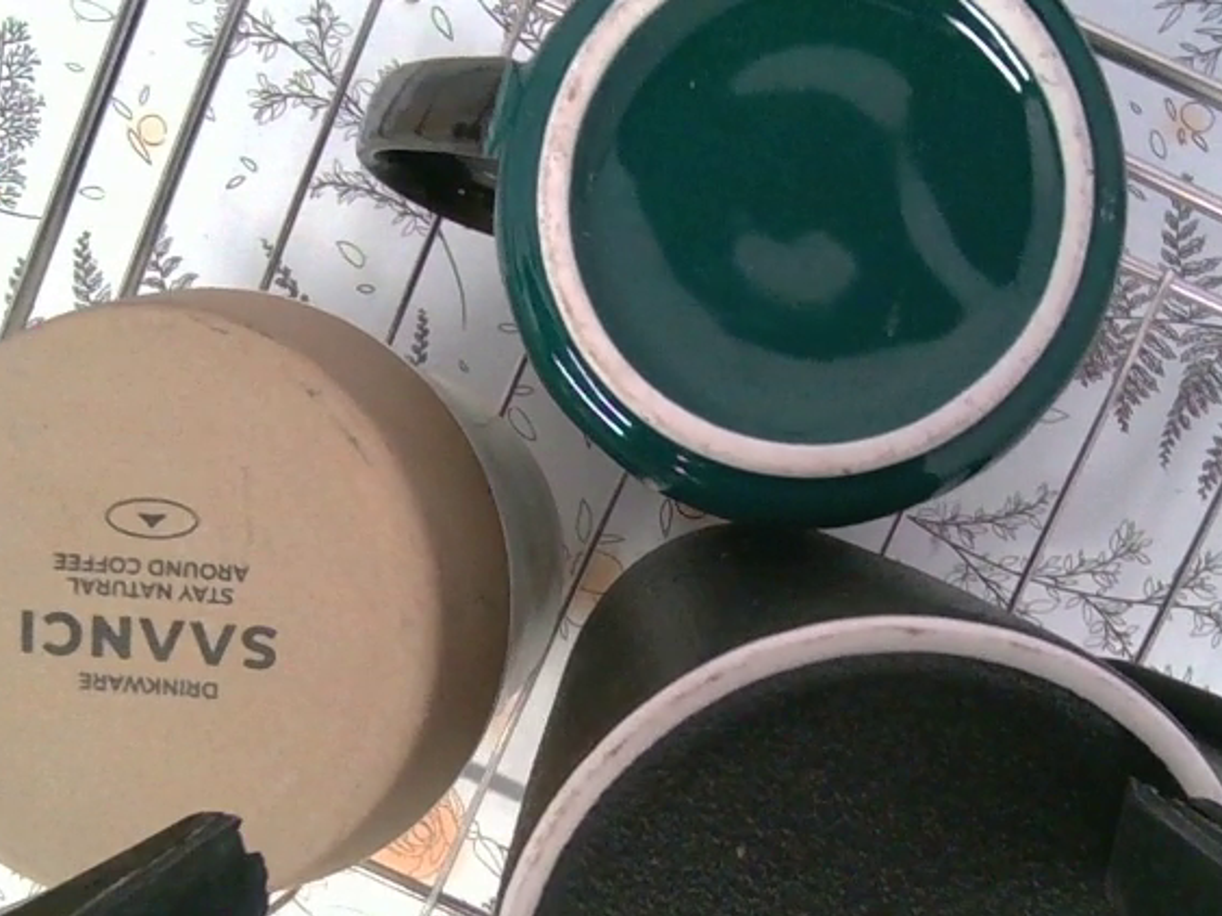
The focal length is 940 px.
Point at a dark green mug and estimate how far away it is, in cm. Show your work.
Pixel: (806, 215)
Edge pixels: (502, 263), (1118, 263)
Apparent size = 1118 − 502 = 616 px
Actual size ≈ 7.8 cm
Depth = focal length × actual size / apparent size = 940 × 7.8 / 616 = 11.9 cm
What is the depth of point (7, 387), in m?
0.127
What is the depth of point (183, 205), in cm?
22.9
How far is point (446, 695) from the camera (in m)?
0.129
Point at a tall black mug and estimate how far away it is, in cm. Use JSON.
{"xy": [849, 847], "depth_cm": 9.2}
